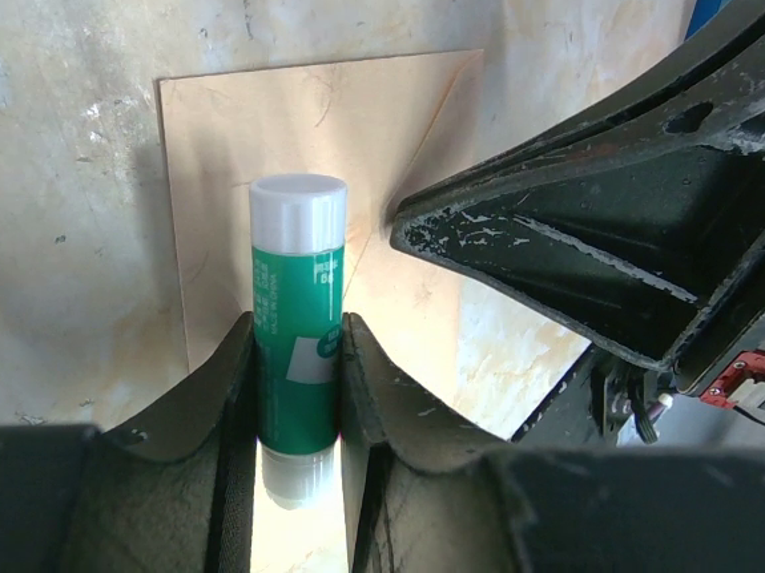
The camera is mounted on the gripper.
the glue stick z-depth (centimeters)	10.8
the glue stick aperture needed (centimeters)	1.7
